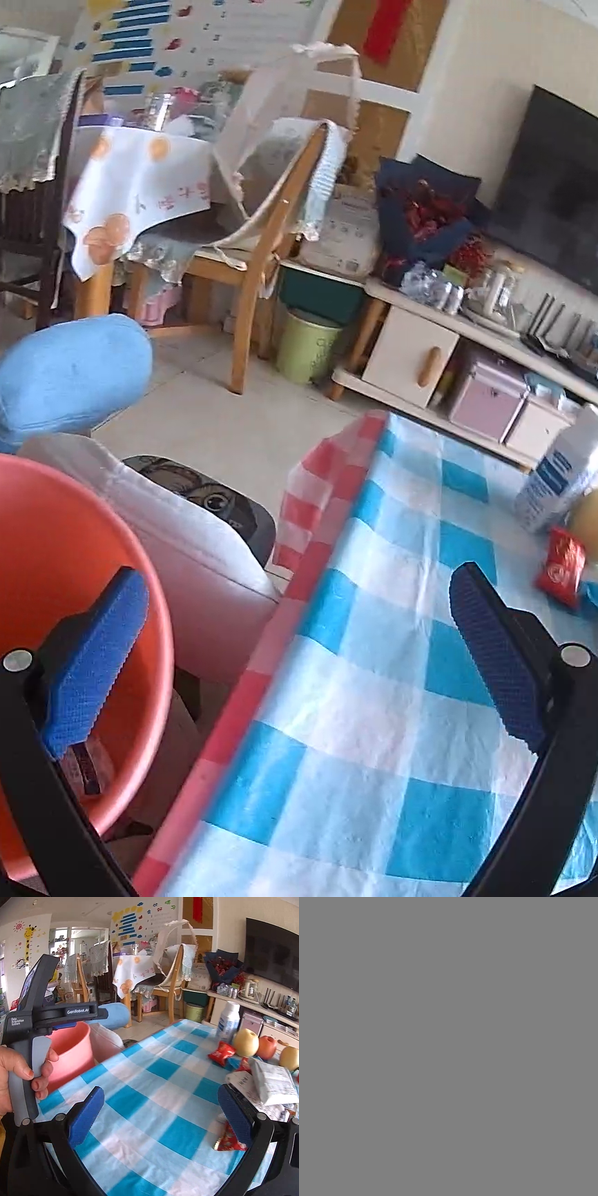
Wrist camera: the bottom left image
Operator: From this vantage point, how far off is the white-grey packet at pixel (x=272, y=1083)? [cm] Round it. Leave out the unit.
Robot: 16
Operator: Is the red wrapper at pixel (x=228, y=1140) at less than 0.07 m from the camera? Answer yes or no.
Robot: No
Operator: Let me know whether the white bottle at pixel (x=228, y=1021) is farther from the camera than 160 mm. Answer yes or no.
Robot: Yes
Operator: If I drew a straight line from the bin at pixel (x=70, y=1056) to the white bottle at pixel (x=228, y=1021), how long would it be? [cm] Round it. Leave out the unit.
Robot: 40
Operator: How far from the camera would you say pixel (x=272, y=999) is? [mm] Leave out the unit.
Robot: 1057
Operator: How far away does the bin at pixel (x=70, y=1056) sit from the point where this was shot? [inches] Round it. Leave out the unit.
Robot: 10
